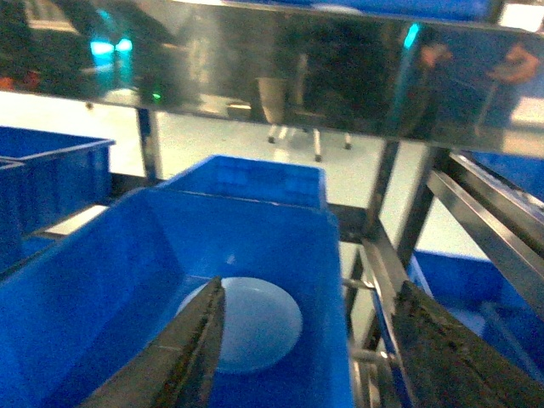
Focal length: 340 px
In the real scene, the surface at [131, 245] and the surface at [474, 349] are separated by 21.1 in, point to point.
Relative to the camera, the blue tray @ [242, 326] sits at a depth of 20.3 in.
The picture puts the surface at [474, 349] at a depth of 2.8 in.
Of the surface at [294, 363] and the surface at [58, 192], the one with the larger depth is the surface at [58, 192].
Taking depth into account, the blue tray @ [242, 326] and the surface at [238, 186] are 21.9 in apart.
The camera is separated from the surface at [131, 245] by 21.1 in.
From the camera's viewpoint, the closer of the surface at [238, 186] and the surface at [178, 388] is the surface at [178, 388].
